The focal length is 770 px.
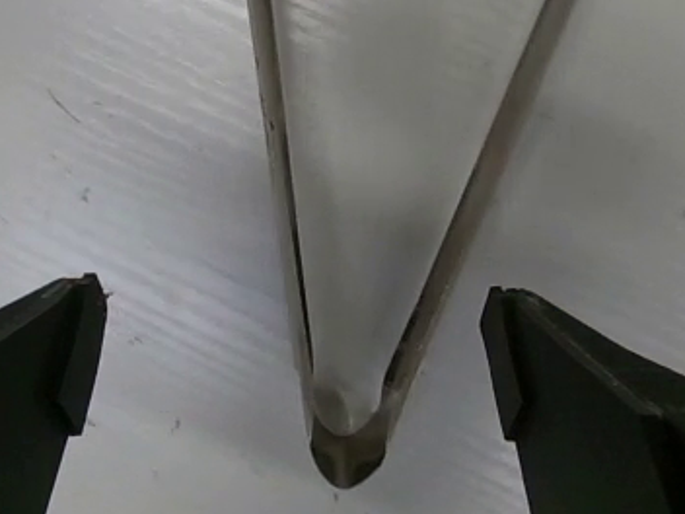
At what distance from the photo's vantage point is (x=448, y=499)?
0.740 ft

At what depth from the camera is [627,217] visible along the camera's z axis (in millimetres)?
199

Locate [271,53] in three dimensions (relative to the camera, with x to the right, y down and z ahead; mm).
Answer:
(-18, -52, 191)

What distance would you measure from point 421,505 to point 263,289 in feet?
0.260

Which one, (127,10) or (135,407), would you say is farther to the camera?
(135,407)

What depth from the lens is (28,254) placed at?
0.688 feet

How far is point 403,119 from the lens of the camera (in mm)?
195

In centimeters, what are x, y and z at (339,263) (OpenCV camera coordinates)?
(-0.1, 0.2, 20.7)

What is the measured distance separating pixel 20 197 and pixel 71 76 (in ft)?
0.120

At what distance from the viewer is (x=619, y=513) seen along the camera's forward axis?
9.3 centimetres

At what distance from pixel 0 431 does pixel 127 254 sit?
0.330ft

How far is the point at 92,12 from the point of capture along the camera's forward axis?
190 millimetres

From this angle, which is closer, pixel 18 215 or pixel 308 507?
pixel 18 215

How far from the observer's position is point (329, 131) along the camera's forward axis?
0.197 meters

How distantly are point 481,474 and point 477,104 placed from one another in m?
0.105

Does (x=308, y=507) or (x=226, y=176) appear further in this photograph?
(x=308, y=507)

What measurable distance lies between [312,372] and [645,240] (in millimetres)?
96

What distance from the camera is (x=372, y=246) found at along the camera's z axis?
0.672ft

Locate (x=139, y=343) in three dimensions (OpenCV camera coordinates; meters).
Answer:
(-0.058, 0.024, 0.216)

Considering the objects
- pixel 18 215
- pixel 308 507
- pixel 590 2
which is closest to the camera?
pixel 590 2

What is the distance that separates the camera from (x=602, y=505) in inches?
3.91

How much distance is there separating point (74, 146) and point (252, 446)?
98 millimetres

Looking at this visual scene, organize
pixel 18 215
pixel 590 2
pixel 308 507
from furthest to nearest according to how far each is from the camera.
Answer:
pixel 308 507 > pixel 18 215 > pixel 590 2
